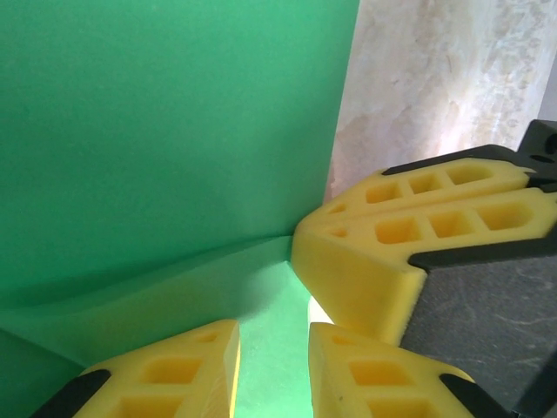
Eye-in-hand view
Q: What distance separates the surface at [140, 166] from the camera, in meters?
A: About 0.06 m from the camera.
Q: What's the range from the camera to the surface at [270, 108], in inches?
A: Looks like 3 in.
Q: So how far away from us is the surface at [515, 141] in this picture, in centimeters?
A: 38 cm.
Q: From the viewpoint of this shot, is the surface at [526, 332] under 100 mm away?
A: yep
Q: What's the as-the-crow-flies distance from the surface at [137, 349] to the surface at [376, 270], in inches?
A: They're about 2 in apart.
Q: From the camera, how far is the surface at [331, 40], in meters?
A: Approximately 0.10 m.
